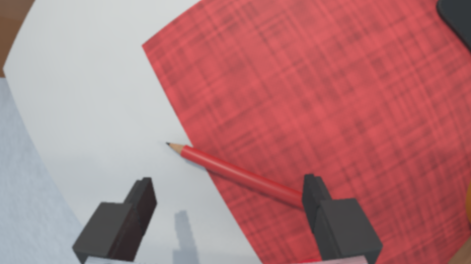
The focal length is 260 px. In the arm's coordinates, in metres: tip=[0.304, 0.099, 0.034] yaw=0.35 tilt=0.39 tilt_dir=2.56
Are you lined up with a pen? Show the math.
Pen: pixel (239, 174)
Where the gripper would land: (237, 180)
Error right in the picture ≈ 0.003 m
Error up in the picture ≈ 0.005 m
Picture right, in the arm's axes = (cos(yaw), sin(yaw)) = (cos(0.35), sin(0.35)) = (0.939, 0.343)
Picture up, in the arm's axes = (-sin(yaw), cos(yaw)) = (-0.343, 0.939)
Move = error right × picture right + error up × picture up = 0.003 × (0.939, 0.343) + 0.005 × (-0.343, 0.939) = (0.001, 0.006) m
Target = tip + move = (0.304, 0.099) + (0.001, 0.006) = (0.305, 0.105) m
Length of the move = √(0.001² + 0.006²) = 0.006 m
Lined up (within 0.02 m)? 0.006 < 0.02, so yes
